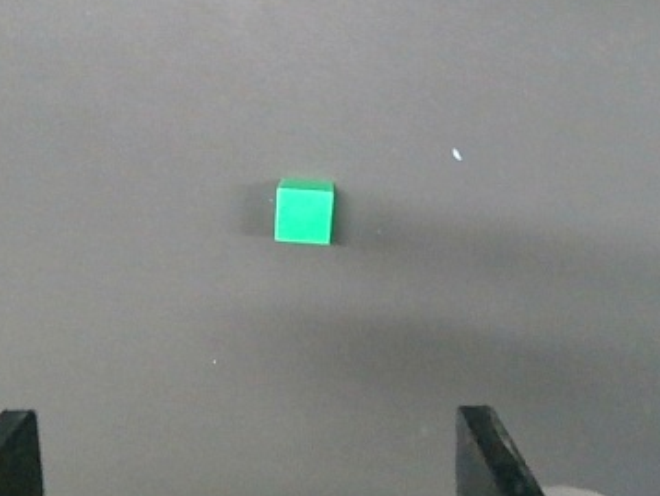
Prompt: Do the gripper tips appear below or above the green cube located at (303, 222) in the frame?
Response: below

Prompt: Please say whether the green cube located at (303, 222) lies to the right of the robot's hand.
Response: yes

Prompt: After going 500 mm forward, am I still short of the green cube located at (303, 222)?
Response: no

